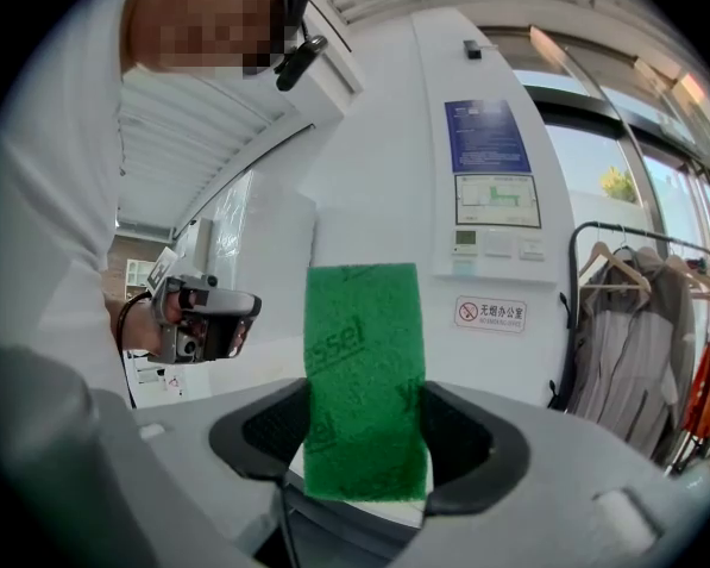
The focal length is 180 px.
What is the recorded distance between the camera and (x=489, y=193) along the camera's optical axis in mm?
513

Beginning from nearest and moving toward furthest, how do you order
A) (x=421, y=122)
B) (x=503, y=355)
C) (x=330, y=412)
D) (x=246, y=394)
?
(x=246, y=394) → (x=330, y=412) → (x=503, y=355) → (x=421, y=122)

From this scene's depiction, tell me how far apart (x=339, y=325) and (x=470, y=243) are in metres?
0.623

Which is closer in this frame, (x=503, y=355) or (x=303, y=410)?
(x=303, y=410)

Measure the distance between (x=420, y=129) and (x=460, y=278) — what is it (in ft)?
2.502

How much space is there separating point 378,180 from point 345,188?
0.190 metres

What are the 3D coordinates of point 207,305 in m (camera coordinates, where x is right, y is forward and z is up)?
(-0.179, 0.184, -0.025)

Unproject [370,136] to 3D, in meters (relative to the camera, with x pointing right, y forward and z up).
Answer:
(0.076, 0.842, 0.832)

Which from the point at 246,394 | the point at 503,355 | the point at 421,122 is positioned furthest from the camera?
the point at 421,122

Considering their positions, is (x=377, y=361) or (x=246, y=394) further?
(x=377, y=361)

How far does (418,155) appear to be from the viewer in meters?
0.696

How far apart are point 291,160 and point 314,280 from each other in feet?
4.975

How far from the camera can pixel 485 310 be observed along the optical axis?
1.759ft

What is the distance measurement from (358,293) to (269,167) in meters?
1.821

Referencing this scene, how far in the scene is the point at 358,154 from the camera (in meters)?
0.869

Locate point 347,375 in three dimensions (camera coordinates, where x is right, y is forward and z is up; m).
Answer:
(-0.004, 0.090, -0.049)

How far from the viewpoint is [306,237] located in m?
0.891

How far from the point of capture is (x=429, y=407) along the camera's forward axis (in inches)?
2.86

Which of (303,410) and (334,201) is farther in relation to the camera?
(334,201)

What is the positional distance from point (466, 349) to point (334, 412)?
0.647m

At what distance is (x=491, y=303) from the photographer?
0.528 meters

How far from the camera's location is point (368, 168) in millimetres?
828

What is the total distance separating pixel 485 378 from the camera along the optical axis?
502mm
